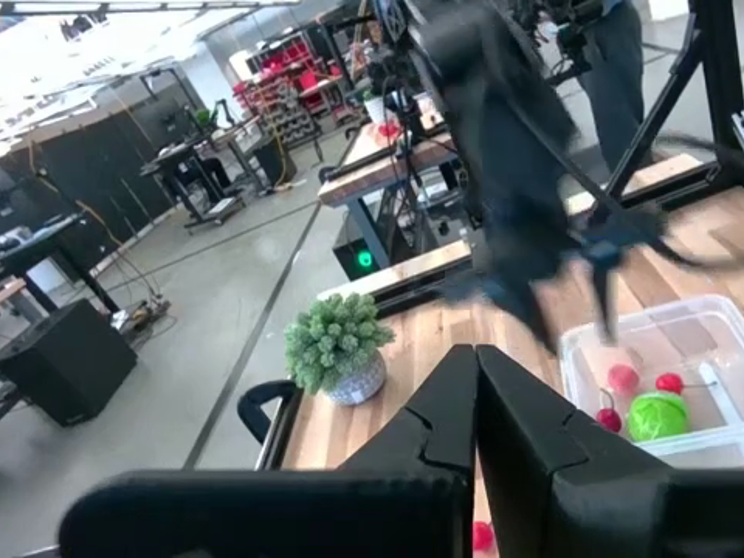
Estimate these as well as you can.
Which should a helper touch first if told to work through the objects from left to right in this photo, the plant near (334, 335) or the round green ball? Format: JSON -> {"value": "the plant"}
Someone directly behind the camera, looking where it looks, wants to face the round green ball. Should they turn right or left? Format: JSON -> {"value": "right"}
